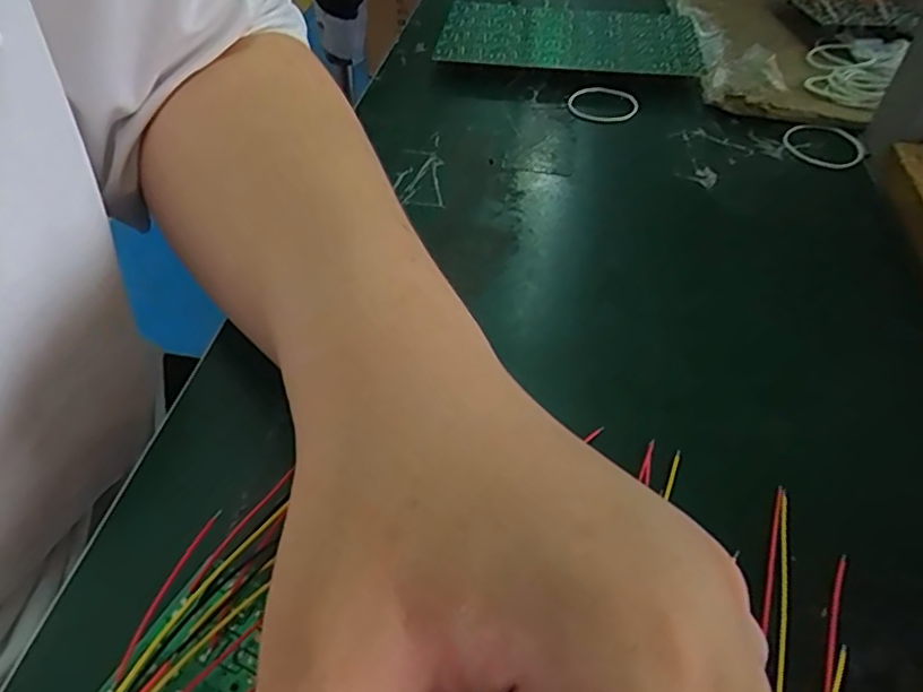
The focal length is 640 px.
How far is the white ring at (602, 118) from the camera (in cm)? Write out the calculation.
Endpoints: (566, 101), (638, 108)
Real size ~ 4.7 cm
Size in pixels = sqrt((638 - 566)**2 + (108 - 101)**2) = 72 px
Distance = focal length * real size / size in pixels = 640 * 4.7 / 72 = 41.8 cm
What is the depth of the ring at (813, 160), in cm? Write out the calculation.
Endpoints: (781, 139), (866, 154)
Real size ~ 5.1 cm
Size in pixels = sqrt((866 - 781)**2 + (154 - 139)**2) = 86 px
Distance = focal length * real size / size in pixels = 640 * 5.1 / 86 = 38.0 cm
